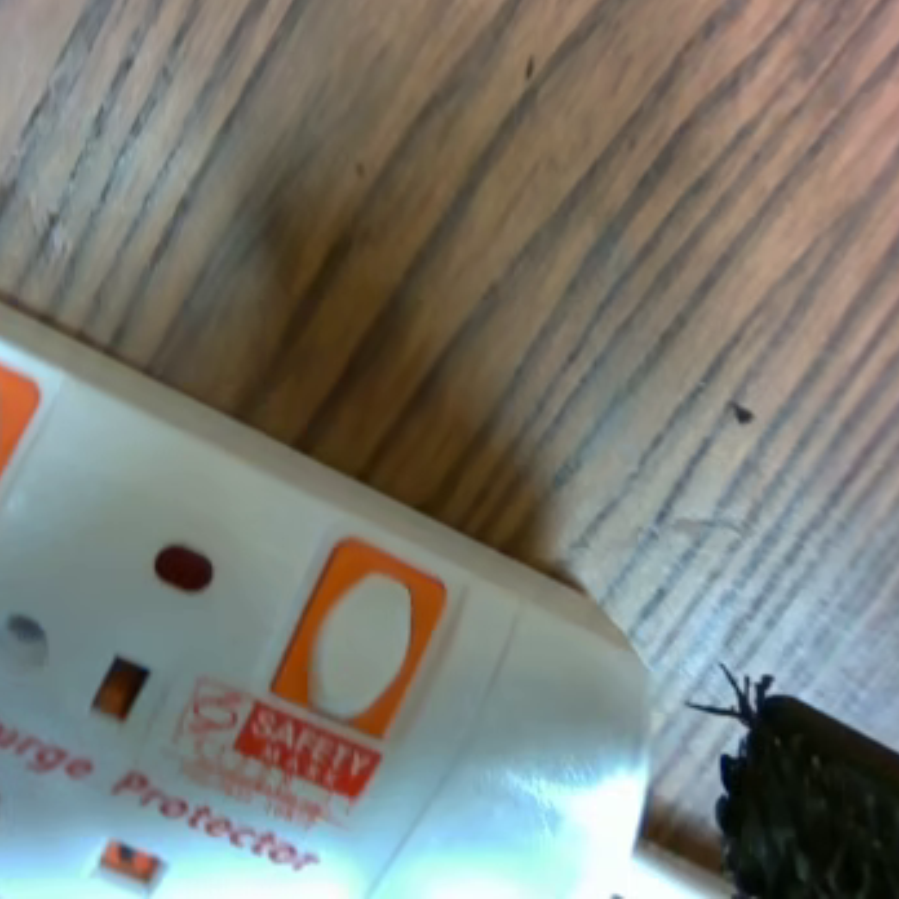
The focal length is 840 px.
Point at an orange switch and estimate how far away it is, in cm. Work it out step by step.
Pixel: (375, 605)
Opposite edges: (327, 715), (397, 559)
Apparent span = sqrt((397 - 327)**2 + (715 - 559)**2) = 171 px
Real span ~ 2.0 cm
Depth = focal length * real span / apparent span = 840 * 2.0 / 171 = 9.8 cm
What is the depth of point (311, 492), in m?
0.102
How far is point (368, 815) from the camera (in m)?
0.104
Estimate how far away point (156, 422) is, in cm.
9.8
